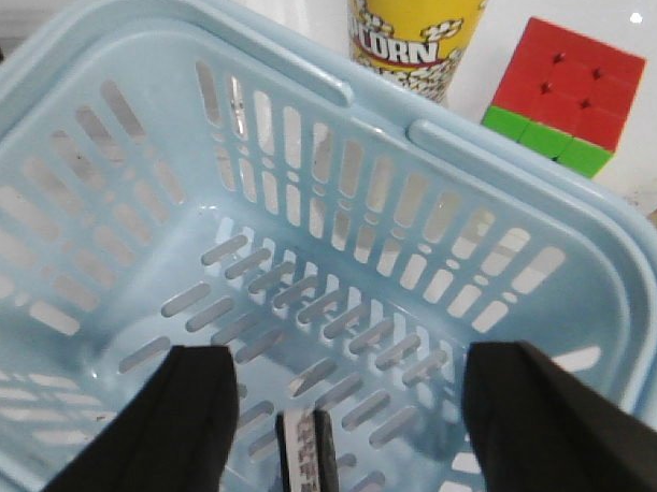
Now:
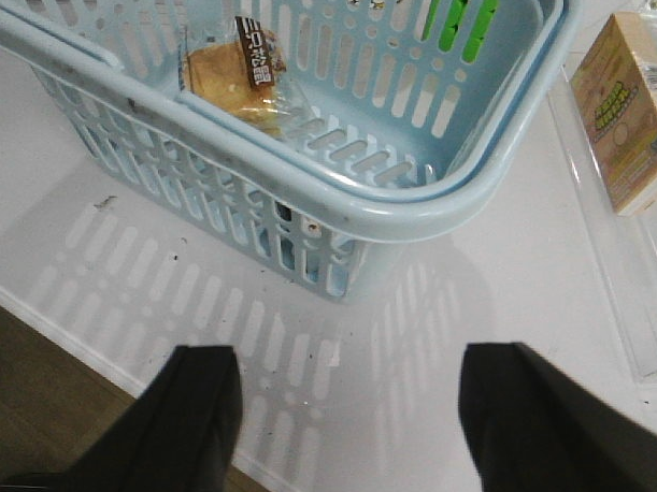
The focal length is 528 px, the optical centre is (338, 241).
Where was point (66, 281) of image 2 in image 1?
out of view
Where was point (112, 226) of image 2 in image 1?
hidden
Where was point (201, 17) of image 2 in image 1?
[195, 178]
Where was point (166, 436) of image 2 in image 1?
on the gripper
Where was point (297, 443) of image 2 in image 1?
out of view
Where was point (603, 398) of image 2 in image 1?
out of view
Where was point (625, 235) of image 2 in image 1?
out of view
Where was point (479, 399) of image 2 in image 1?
on the gripper
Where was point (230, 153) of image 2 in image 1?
out of view
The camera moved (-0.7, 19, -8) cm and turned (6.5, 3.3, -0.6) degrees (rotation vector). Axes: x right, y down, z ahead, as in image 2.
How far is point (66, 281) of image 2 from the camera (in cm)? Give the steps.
Match in image 1: out of view, so can't triangulate
Depth ~ 38.2 cm
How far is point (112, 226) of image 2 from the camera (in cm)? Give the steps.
Match in image 1: hidden, so can't triangulate
Depth ~ 40.6 cm
